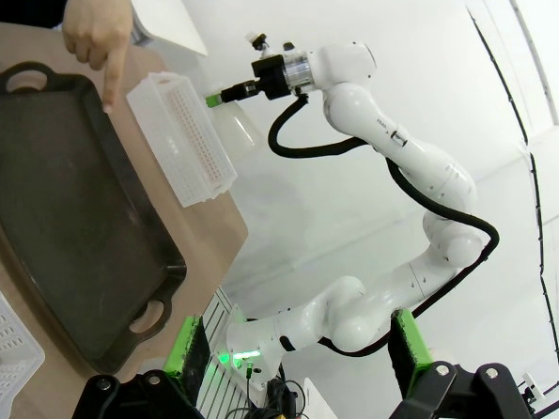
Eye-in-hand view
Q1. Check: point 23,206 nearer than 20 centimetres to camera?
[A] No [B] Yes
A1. A

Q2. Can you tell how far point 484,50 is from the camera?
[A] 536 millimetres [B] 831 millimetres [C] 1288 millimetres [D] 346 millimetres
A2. C

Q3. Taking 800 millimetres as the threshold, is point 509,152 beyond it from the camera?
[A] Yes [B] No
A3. A

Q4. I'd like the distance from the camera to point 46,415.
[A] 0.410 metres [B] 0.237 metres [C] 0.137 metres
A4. B

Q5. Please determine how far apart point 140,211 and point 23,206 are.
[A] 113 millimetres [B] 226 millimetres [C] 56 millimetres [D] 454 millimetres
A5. B

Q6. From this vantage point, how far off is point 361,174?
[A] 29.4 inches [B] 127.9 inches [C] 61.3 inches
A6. C

